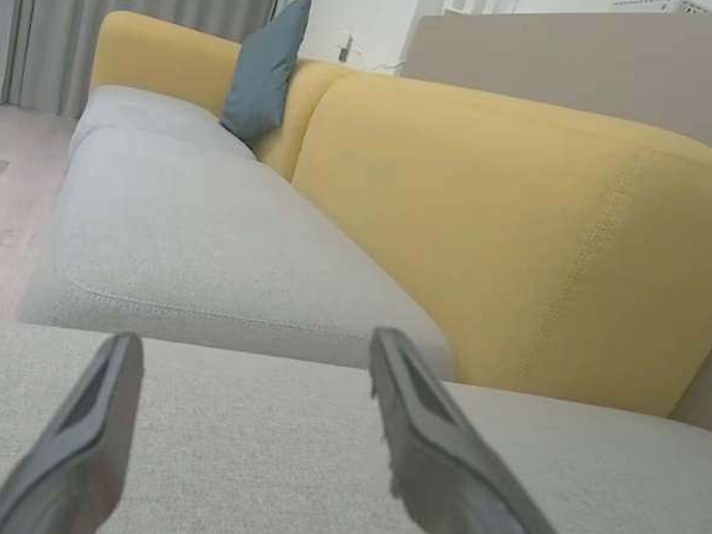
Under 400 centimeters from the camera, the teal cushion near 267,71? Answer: Yes
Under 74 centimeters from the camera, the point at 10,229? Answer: No
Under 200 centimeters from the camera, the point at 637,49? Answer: Yes
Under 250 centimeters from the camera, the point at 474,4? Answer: Yes
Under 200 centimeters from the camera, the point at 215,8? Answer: No
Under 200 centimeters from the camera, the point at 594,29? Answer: Yes
